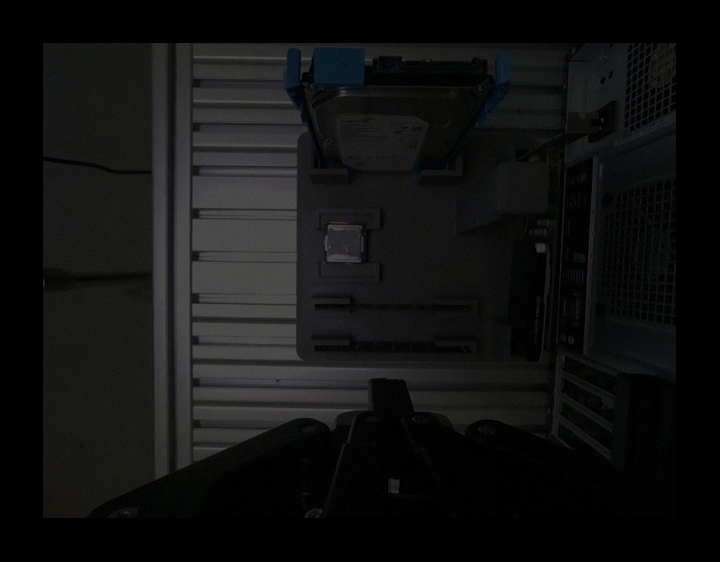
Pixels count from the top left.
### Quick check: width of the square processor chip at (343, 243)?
3.4 centimetres.

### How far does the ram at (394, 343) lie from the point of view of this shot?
35.5 centimetres.

